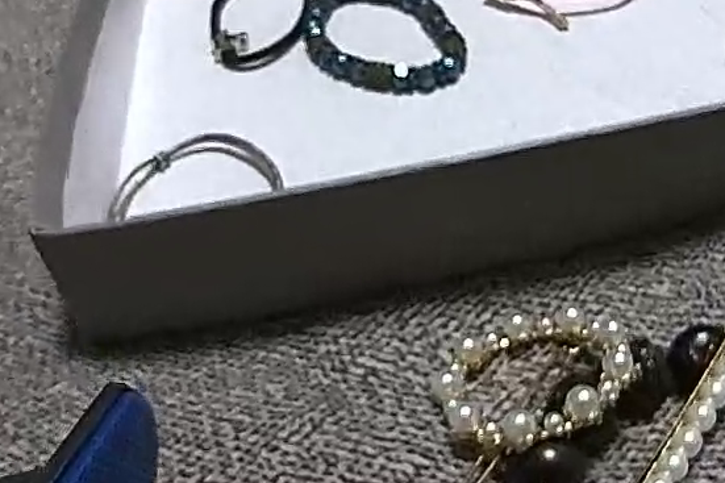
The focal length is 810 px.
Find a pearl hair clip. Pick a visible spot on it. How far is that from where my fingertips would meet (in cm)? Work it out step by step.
Where the fingertips would meet: at (465, 377), depth ≈ 13.1 cm
Pearl hair clip: at (492, 433), depth ≈ 14.0 cm
Forward = object depth - fingertip depth = 14.0 - 13.1 = 0.9 cm
Right of the fingertips ≈ 0.5 cm
Down from the fingertips ≈ 1.3 cm
Straight-line distance = sqrt(forward^2 + right^2 + down^2) = sqrt(0.9^2 + 0.5^2 + 1.3^2) = 1.7 cm
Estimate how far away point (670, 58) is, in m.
0.248
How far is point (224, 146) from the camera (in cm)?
22.3
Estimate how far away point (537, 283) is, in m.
0.179
